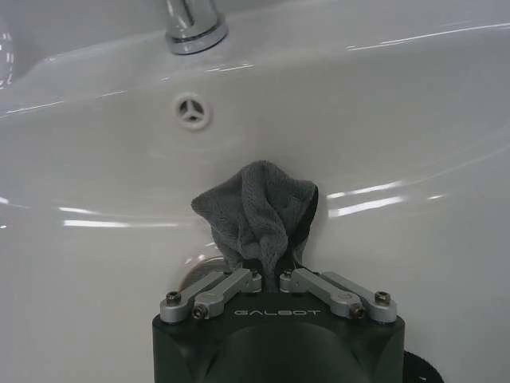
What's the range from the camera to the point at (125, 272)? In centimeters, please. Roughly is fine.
Maybe 27 cm.
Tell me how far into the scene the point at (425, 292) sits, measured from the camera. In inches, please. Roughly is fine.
Maybe 8 in.
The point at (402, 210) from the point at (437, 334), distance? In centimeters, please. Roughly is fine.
The distance is about 8 cm.
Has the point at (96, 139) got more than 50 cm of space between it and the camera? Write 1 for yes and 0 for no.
0
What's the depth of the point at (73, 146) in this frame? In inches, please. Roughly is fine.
Depth: 10 in.
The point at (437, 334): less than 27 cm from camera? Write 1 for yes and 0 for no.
1
